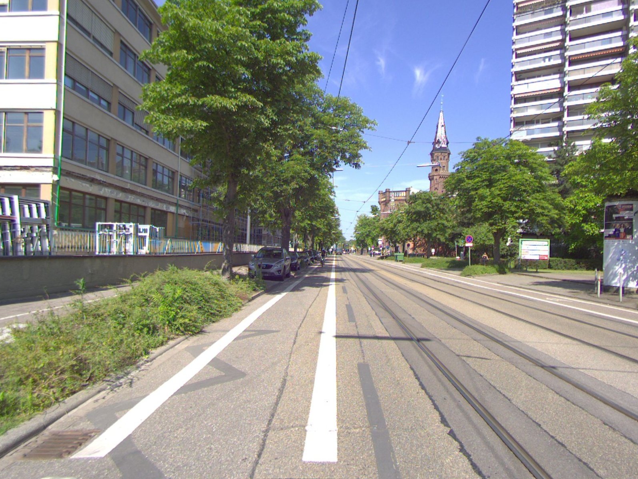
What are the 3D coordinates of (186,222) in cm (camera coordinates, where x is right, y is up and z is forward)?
(-1511, 185, 4419)

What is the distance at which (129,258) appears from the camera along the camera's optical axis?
1425cm

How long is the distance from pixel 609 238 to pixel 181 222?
37405 mm

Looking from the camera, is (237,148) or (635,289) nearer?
(237,148)

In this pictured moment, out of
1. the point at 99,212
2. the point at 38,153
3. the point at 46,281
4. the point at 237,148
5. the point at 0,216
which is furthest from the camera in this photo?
the point at 99,212

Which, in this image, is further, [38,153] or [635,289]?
[38,153]

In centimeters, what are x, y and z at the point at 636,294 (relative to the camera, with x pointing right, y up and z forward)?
(1183, -196, 1514)

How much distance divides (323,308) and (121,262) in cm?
839

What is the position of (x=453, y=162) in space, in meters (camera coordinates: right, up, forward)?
(11.19, 6.20, 33.30)

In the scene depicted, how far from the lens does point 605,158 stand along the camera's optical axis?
56.7ft

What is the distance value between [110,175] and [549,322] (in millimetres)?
28954

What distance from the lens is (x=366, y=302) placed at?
1048 centimetres

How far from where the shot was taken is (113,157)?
2885cm

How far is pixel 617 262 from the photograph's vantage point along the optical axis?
1741 cm

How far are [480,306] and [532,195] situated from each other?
22680mm

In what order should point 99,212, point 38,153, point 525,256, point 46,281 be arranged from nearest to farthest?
point 46,281
point 38,153
point 99,212
point 525,256

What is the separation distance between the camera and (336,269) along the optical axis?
2532cm

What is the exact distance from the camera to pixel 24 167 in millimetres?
22257

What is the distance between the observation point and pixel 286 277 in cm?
1908

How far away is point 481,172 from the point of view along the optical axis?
102ft

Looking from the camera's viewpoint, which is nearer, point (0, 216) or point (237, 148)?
point (0, 216)

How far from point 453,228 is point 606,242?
42.2 meters

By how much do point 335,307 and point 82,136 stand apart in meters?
24.1
